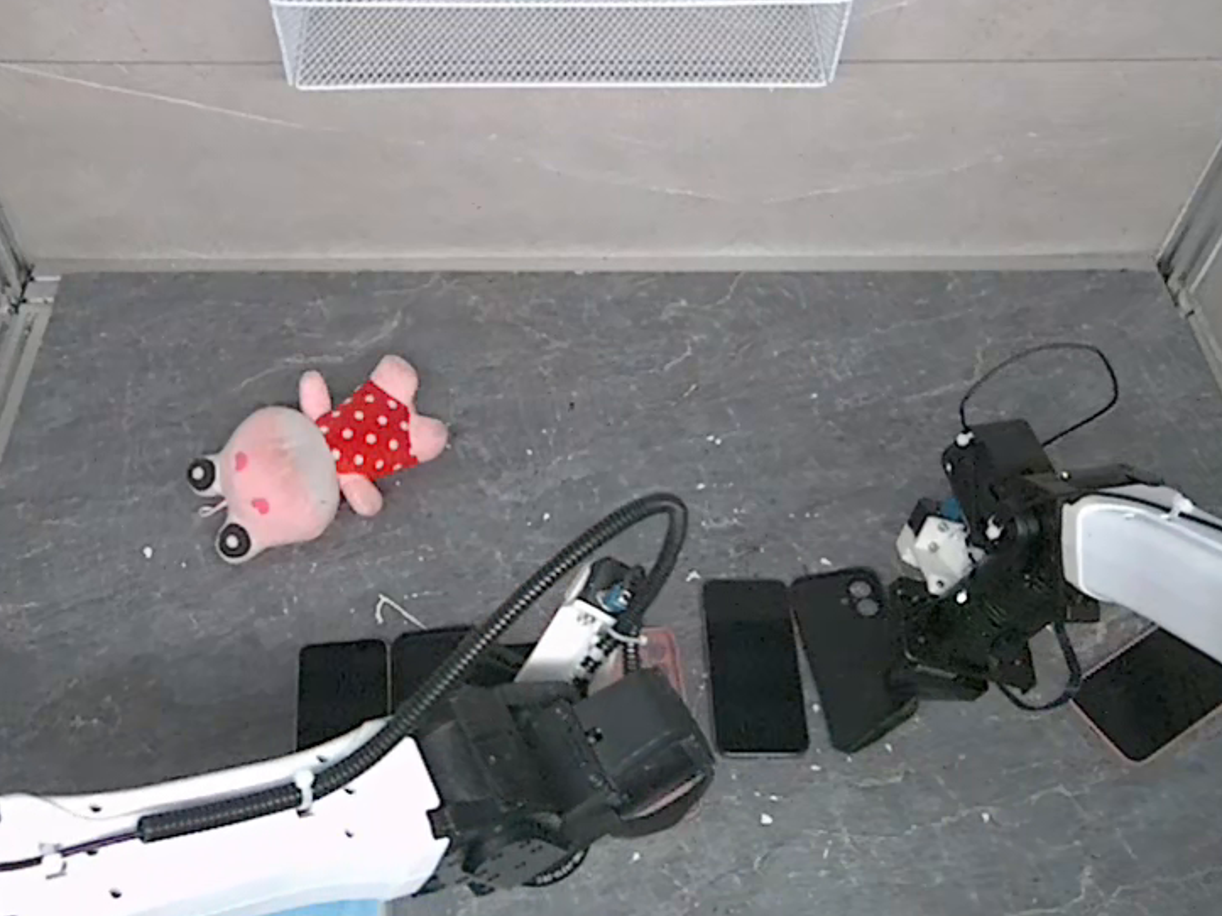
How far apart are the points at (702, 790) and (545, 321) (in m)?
0.631
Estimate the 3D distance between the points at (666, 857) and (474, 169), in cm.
63.9
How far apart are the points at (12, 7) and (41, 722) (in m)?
0.587
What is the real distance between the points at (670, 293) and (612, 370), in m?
0.119
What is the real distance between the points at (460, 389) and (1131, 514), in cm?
61.7
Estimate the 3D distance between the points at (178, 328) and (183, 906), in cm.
78.9
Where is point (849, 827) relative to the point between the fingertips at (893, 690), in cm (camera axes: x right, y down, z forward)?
-4.6, 8.5, -5.0
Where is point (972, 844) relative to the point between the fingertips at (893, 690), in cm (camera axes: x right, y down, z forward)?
4.1, 9.5, -5.5
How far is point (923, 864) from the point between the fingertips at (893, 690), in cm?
12.4
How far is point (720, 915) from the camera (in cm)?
84.2
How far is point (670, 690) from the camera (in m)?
0.595
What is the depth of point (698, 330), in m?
1.189
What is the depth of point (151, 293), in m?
1.217
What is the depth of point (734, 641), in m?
0.975
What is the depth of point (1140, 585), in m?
0.643
